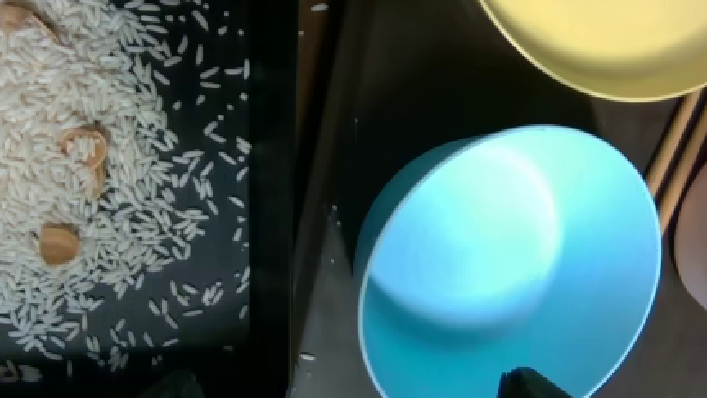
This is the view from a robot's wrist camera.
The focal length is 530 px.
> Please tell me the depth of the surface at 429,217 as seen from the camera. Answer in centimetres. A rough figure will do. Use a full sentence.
Looking through the camera, the surface at 429,217 is about 22 centimetres away.
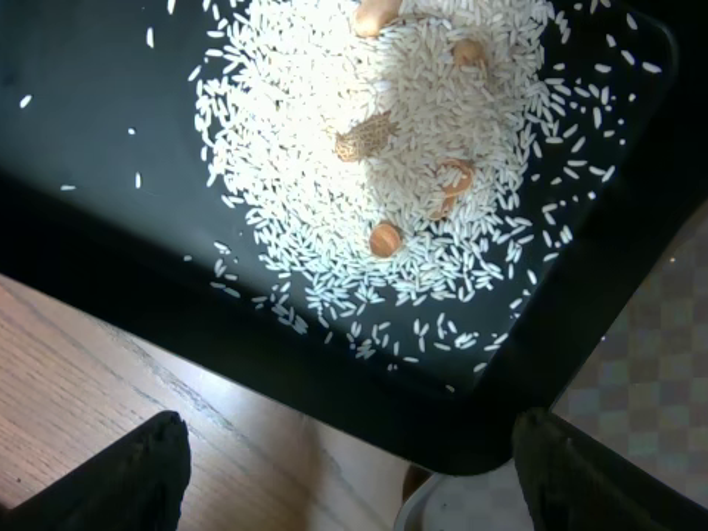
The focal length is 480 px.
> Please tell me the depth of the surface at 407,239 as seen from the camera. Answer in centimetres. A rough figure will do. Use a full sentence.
Looking through the camera, the surface at 407,239 is about 19 centimetres away.
